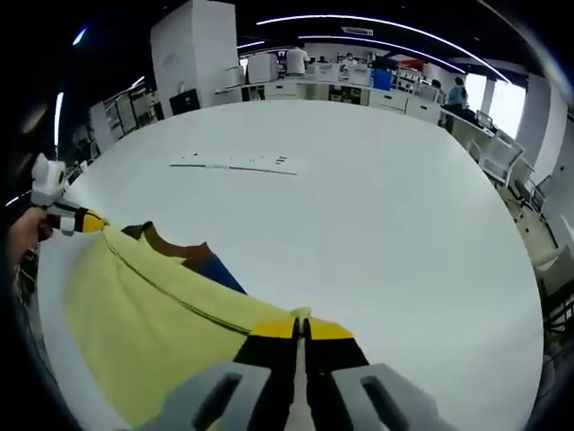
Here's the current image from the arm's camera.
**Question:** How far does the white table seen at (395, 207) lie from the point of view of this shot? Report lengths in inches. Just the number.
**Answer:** 8.3

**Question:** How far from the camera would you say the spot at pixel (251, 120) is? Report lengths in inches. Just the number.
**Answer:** 18.9

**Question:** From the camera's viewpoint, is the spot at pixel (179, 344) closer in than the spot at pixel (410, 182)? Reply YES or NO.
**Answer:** YES

